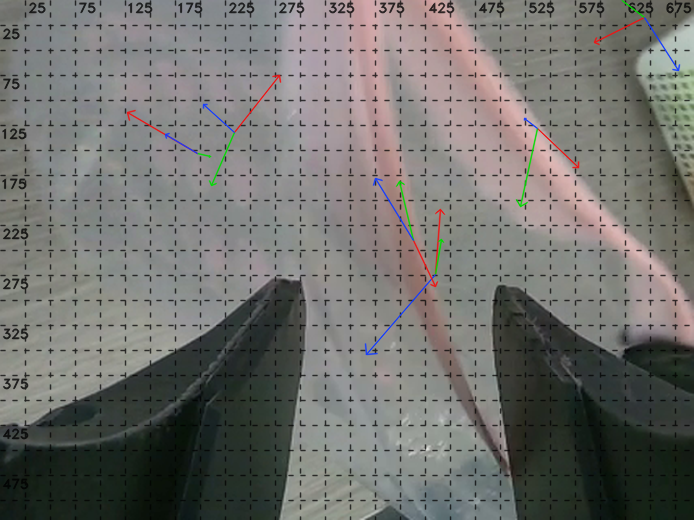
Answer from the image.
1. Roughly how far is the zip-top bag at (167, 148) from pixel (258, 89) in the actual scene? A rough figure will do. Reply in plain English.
The real-world distance between the zip-top bag at (167, 148) and pixel (258, 89) is approximately 0.07 m.
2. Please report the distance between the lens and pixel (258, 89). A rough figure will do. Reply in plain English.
In camera coordinates, pixel (258, 89) has a depth of 0.42 m.
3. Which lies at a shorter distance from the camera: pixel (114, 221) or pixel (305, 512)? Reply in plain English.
Between pixel (114, 221) and pixel (305, 512), the lens is nearest to pixel (114, 221).
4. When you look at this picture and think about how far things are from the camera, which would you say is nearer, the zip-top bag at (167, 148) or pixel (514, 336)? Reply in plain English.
Of the zip-top bag at (167, 148) and pixel (514, 336), the one in front from the camera's view is pixel (514, 336).
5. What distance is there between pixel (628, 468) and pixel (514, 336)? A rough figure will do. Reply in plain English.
The direct distance between pixel (628, 468) and pixel (514, 336) works out to 0.06 m.
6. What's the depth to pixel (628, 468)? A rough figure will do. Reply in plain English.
Seen from the camera, pixel (628, 468) lies at a depth of 0.06 m.
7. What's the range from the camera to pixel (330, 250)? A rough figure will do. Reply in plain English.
Pixel (330, 250) sits 0.45 m from the camera.
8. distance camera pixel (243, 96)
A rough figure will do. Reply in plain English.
The scene depth at pixel (243, 96) is 0.42 m.
